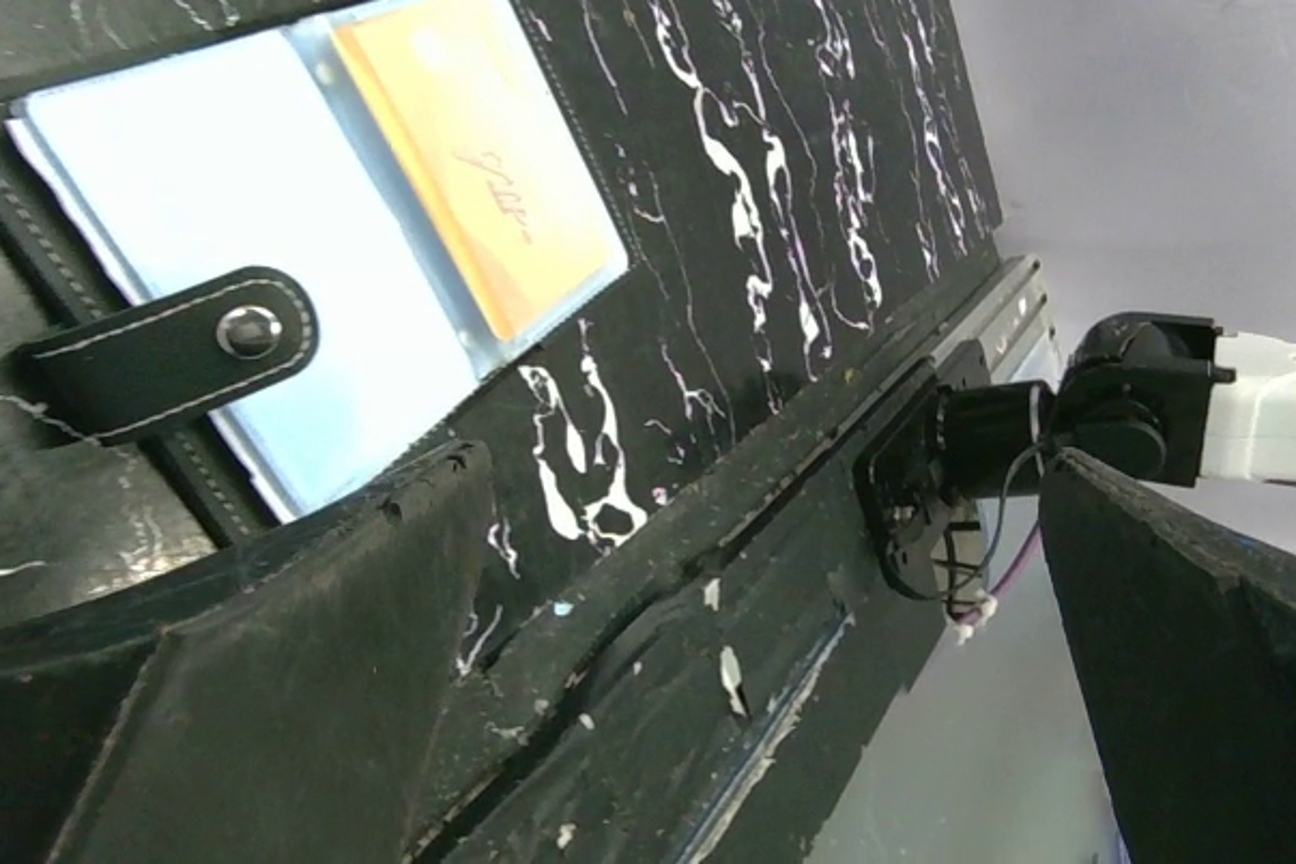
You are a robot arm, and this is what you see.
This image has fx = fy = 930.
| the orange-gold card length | 8.7 cm. |
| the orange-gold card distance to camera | 24.7 cm. |
